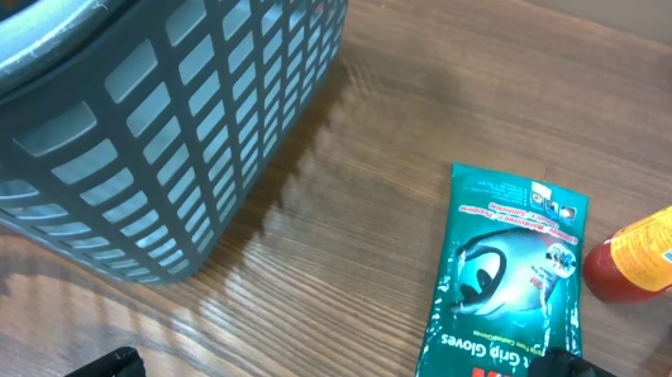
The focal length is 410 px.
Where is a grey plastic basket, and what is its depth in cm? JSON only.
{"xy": [105, 148], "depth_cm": 16.8}
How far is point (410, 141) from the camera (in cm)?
45.4
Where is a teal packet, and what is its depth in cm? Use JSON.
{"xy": [504, 310], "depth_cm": 35.5}
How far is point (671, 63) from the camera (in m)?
0.54
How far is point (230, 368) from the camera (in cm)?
33.7
